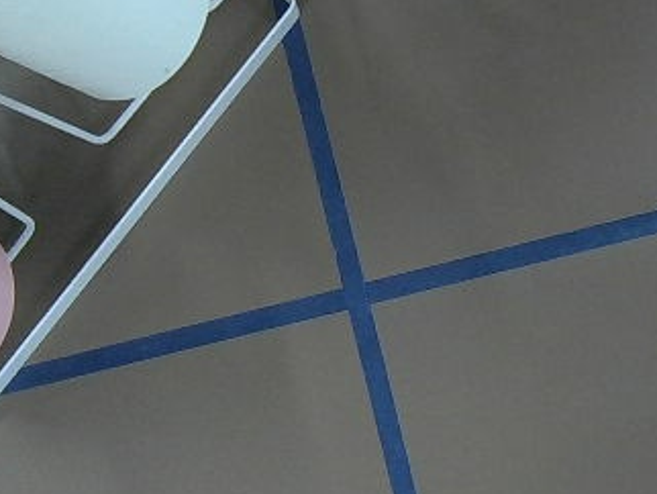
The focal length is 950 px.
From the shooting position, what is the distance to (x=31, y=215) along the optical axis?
0.44 metres

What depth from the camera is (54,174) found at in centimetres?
43.6

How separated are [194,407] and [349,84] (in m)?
0.16

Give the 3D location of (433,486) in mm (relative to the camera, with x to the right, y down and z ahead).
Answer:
(45, 104, 405)

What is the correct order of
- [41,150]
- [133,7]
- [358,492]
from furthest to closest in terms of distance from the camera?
1. [41,150]
2. [358,492]
3. [133,7]

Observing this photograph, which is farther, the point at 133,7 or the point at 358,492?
the point at 358,492

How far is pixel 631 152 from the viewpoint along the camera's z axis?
410 mm

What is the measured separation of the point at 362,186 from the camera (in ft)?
1.38

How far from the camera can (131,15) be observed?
1.038 ft

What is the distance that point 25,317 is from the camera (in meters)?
0.43

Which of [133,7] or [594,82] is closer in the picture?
[133,7]

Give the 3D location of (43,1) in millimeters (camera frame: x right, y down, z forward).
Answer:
(-84, -72, 295)

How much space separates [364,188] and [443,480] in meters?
0.13

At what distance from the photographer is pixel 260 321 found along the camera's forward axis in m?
0.42

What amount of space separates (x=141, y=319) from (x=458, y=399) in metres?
0.14

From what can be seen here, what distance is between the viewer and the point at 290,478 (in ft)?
1.35

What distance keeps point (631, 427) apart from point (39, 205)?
27.8 cm

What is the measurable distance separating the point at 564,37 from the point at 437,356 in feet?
0.49

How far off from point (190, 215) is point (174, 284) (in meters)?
0.03

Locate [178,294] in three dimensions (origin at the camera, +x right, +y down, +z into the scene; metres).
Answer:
(-0.066, 0.021, 0.425)

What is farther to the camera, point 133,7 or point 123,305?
point 123,305

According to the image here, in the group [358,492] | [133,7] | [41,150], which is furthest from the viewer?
[41,150]

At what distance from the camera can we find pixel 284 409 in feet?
1.36
